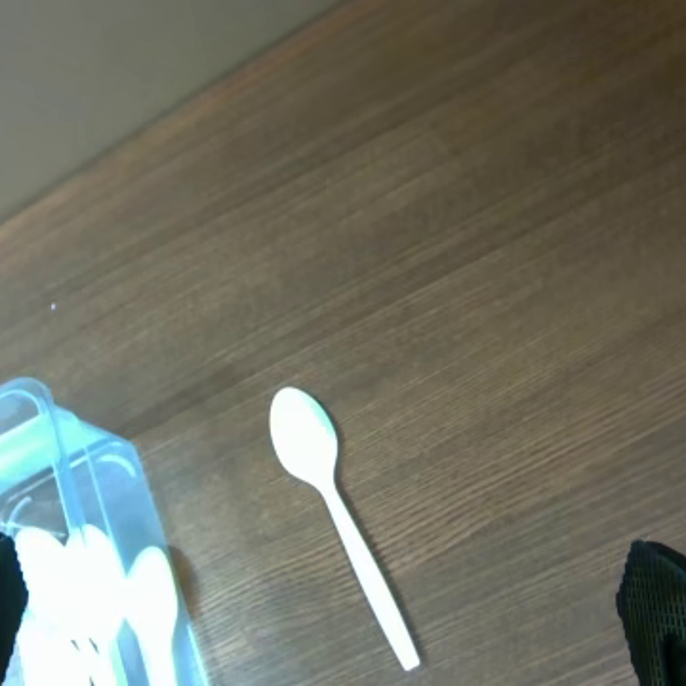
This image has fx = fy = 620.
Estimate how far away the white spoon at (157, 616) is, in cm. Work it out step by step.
Actual size ≈ 2.9 cm
Edge pixels: (128, 616), (178, 616)
Size in pixels = 178 - 128 = 50 px
Depth = focal length * actual size / size in pixels = 620 * 2.9 / 50 = 36.0 cm
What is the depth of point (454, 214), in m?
0.397
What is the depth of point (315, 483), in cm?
35.9
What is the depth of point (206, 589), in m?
0.356
